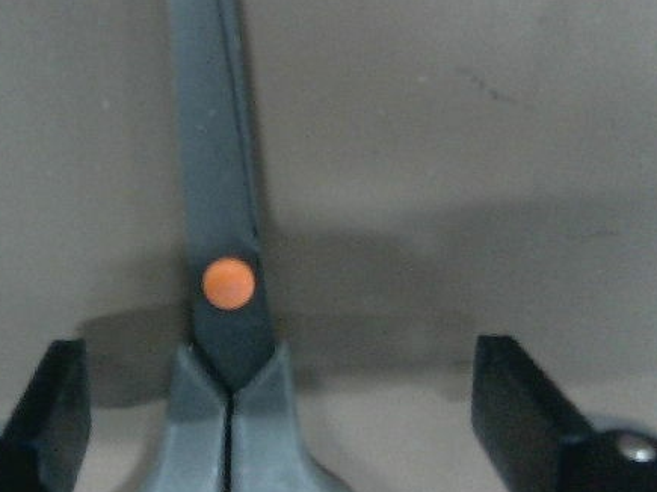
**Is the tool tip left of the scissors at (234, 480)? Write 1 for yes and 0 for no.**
0

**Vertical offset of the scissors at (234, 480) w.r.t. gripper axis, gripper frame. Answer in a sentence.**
According to the wrist camera, the scissors at (234, 480) sit relative to the claw's center line at 18 mm down.

